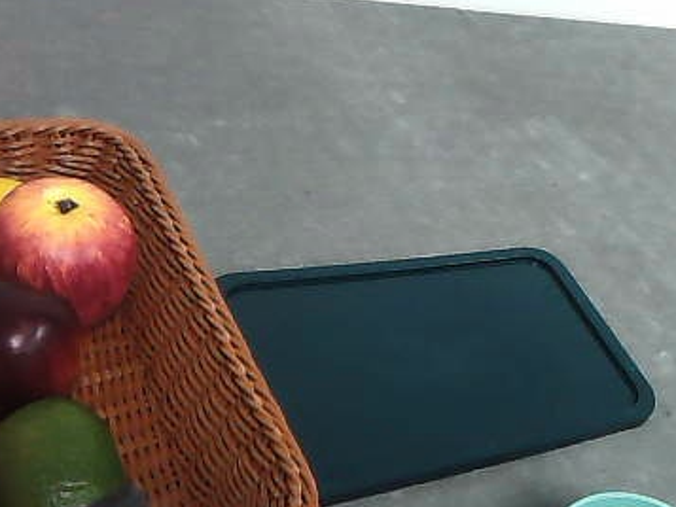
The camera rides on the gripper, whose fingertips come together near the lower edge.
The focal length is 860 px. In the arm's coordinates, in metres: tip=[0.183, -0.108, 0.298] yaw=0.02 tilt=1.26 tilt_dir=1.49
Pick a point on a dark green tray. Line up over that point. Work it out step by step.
Dark green tray: pixel (428, 362)
Going straight down, the gripper lands: below the image
Offset right in the image ≈ 0.052 m
Offset up in the image ≈ 0.313 m
Image right, in the arm's axes = (cos(yaw), sin(yaw)) = (cos(0.02), sin(0.02)) = (1.000, 0.020)
Image up, in the arm's axes = (-sin(yaw), cos(yaw)) = (-0.020, 1.000)
Move = offset right × image right + offset up × image up = 0.052 × (1.000, 0.020) + 0.313 × (-0.020, 1.000) = (0.046, 0.314) m
New position = tip + move = (0.183, -0.108) + (0.046, 0.314) = (0.229, 0.206) m
Length of the move = √(0.046² + 0.314²) = 0.317 m
Lined up before moving (within 0.02 m)? 0.317 ≥ 0.02, so no
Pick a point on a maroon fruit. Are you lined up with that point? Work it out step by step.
Maroon fruit: pixel (2, 347)
Going straight down, the gripper lands: below the image
Offset right in the image ≈ -0.148 m
Offset up in the image ≈ 0.195 m
Image right, in the arm's axes = (cos(yaw), sin(yaw)) = (cos(0.02), sin(0.02)) = (1.000, 0.020)
Image up, in the arm's axes = (-sin(yaw), cos(yaw)) = (-0.020, 1.000)
Move = offset right × image right + offset up × image up = -0.148 × (1.000, 0.020) + 0.195 × (-0.020, 1.000) = (-0.152, 0.192) m
New position = tip + move = (0.183, -0.108) + (-0.152, 0.192) = (0.031, 0.084) m
Length of the move = √((-0.152)² + 0.192²) = 0.245 m
Lined up (within 0.02 m)? 0.245 ≥ 0.02, so no
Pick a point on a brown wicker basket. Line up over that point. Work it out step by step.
Brown wicker basket: pixel (209, 390)
Going straight down, the gripper lands: below the image
Offset right in the image ≈ -0.064 m
Offset up in the image ≈ 0.214 m
Image right, in the arm's axes = (cos(yaw), sin(yaw)) = (cos(0.02), sin(0.02)) = (1.000, 0.020)
Image up, in the arm's axes = (-sin(yaw), cos(yaw)) = (-0.020, 1.000)
Move = offset right × image right + offset up × image up = -0.064 × (1.000, 0.020) + 0.214 × (-0.020, 1.000) = (-0.068, 0.213) m
New position = tip + move = (0.183, -0.108) + (-0.068, 0.213) = (0.115, 0.105) m
Length of the move = √((-0.068)² + 0.213²) = 0.224 m
Lined up before moving (within 0.02 m)? 0.224 ≥ 0.02, so no
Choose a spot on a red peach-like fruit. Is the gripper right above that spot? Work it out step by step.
Red peach-like fruit: pixel (61, 243)
Going straight down, the gripper lands: below the image
Offset right in the image ≈ -0.145 m
Offset up in the image ≈ 0.255 m
Image right, in the arm's axes = (cos(yaw), sin(yaw)) = (cos(0.02), sin(0.02)) = (1.000, 0.020)
Image up, in the arm's axes = (-sin(yaw), cos(yaw)) = (-0.020, 1.000)
Move = offset right × image right + offset up × image up = -0.145 × (1.000, 0.020) + 0.255 × (-0.020, 1.000) = (-0.150, 0.252) m
New position = tip + move = (0.183, -0.108) + (-0.150, 0.252) = (0.033, 0.144) m
Length of the move = √((-0.150)² + 0.252²) = 0.293 m
Lined up (within 0.02 m)? 0.293 ≥ 0.02, so no
